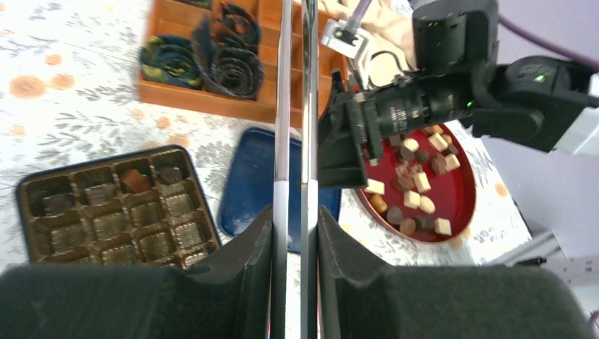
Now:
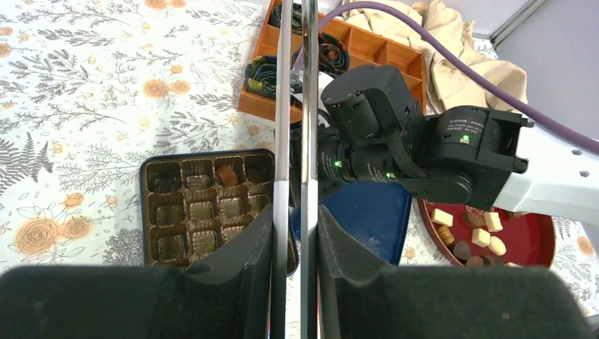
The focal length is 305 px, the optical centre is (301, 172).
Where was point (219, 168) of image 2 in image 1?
[122, 174]
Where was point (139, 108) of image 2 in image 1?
[9, 113]
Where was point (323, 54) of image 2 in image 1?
[230, 27]
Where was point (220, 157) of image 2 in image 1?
[120, 162]
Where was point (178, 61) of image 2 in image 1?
[53, 50]
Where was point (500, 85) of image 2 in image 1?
hidden
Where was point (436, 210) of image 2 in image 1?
[369, 180]
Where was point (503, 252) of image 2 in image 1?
[432, 210]
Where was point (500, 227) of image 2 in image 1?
[428, 186]
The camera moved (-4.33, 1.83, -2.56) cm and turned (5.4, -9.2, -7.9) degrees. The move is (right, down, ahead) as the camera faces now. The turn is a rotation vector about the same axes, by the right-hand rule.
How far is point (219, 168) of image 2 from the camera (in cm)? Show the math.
Match in image 1: (122, 174)
Lens distortion: small
With the camera's turn undone = (122, 174) rotated by (-5.4, 9.2, 7.9) degrees = (182, 182)
Disparity in x = 182 − 219 = -37 px
Pixels from centre = 182 − 301 = -119 px
Depth = (focal length × move right − pixels from centre × move ahead) ÷ disparity = (305 × (-4.33) − (-119) × (-2.56)) ÷ (-37) = (-1320.65 − 304.64) ÷ (-37) = -1625.29 ÷ (-37) = 43.9 cm
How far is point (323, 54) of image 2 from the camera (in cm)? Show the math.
Match in image 1: (230, 27)
Lens distortion: small
With the camera's turn undone = (230, 27) rotated by (-5.4, 9.2, 7.9) degrees = (299, 59)
Disparity in x = 299 − 323 = -24 px
Pixels from centre = 299 − 301 = -2 px
Depth = (focal length × move right − pixels from centre × move ahead) ÷ disparity = (305 × (-4.33) − (-2) × (-2.56)) ÷ (-24) = (-1320.65 − 5.12) ÷ (-24) = -1325.77 ÷ (-24) = 55.2 cm
